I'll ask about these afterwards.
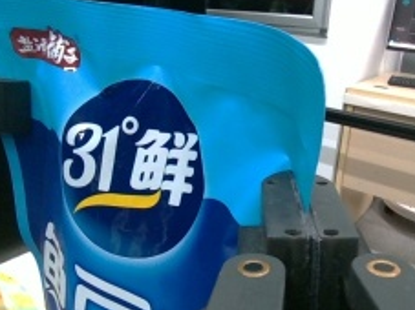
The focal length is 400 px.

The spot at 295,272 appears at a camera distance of 7.6 cm.
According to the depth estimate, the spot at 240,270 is 6.9 cm from the camera.
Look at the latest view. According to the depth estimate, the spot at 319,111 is 9.7 cm from the camera.
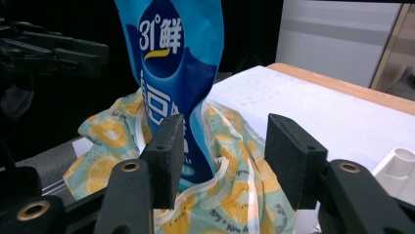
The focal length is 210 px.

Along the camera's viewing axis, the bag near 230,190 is 18.5 cm out.
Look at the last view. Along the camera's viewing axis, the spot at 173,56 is 16.4 cm out.
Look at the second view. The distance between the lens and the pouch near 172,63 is 16.8 cm.
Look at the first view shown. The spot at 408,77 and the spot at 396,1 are 33.1 cm apart.
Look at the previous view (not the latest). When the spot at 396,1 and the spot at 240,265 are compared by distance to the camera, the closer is the spot at 240,265.
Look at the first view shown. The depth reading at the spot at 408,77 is 168.9 cm.
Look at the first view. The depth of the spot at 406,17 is 163.8 cm.
